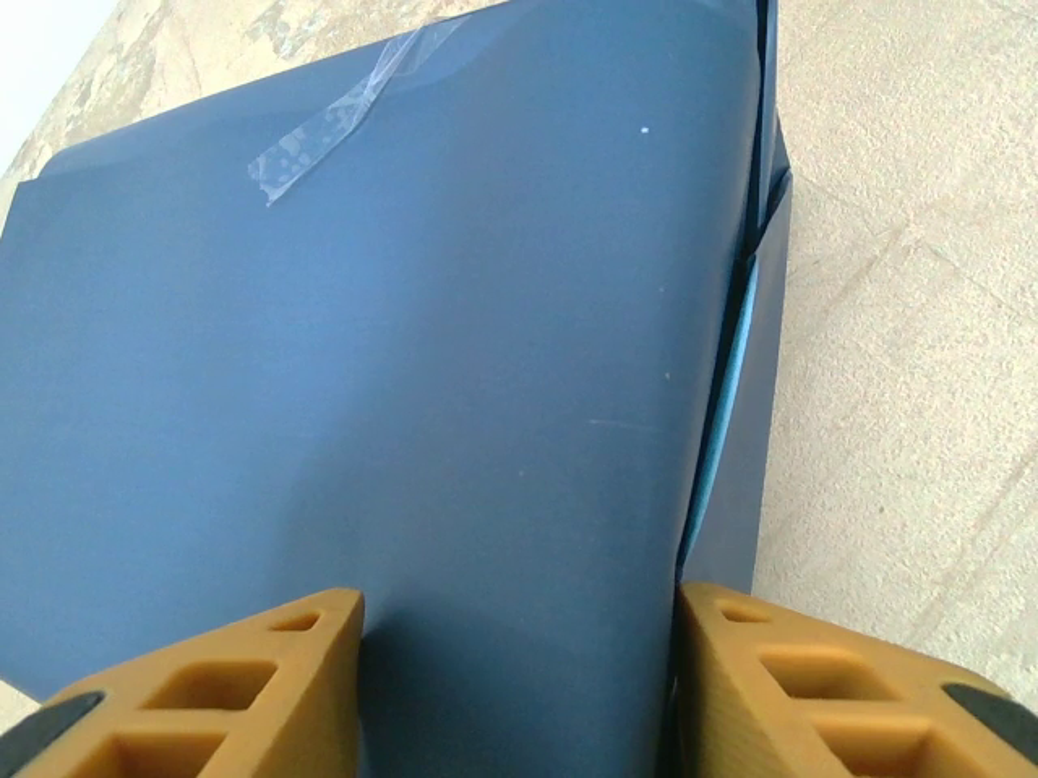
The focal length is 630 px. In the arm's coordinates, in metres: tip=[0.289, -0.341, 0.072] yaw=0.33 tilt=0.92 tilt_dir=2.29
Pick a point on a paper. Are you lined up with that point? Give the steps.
Paper: pixel (406, 406)
Going straight down, the gripper lands at: (517, 615)
Gap right in the image ~ -0.012 m
Gap up in the image ~ 0.030 m
Image right, in the arm's axes = (cos(yaw), sin(yaw)) = (cos(0.33), sin(0.33)) = (0.946, 0.324)
Image up, in the arm's axes = (-sin(yaw), cos(yaw)) = (-0.324, 0.946)
Move = gap right * image right + gap up * image up = -0.012 * (0.946, 0.324) + 0.030 * (-0.324, 0.946) = (-0.021, 0.024) m
Target = tip + move = (0.289, -0.341) + (-0.021, 0.024) = (0.268, -0.317) m
Distance to move = sqrt((-0.021)**2 + 0.024**2) = 0.032 m
Lined up (within 0.02 m)? 0.032 >= 0.02, so no
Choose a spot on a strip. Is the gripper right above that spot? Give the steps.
Strip: pixel (333, 122)
Going straight down, the gripper lands at: (517, 615)
Gap right in the image ~ -0.033 m
Gap up in the image ~ 0.094 m
Image right, in the arm's axes = (cos(yaw), sin(yaw)) = (cos(0.33), sin(0.33)) = (0.946, 0.324)
Image up, in the arm's axes = (-sin(yaw), cos(yaw)) = (-0.324, 0.946)
Move = gap right * image right + gap up * image up = -0.033 * (0.946, 0.324) + 0.094 * (-0.324, 0.946) = (-0.062, 0.078) m
Target = tip + move = (0.289, -0.341) + (-0.062, 0.078) = (0.227, -0.263) m
Distance to move = sqrt((-0.062)**2 + 0.078**2) = 0.100 m
Lined up (within 0.02 m)? 0.100 >= 0.02, so no
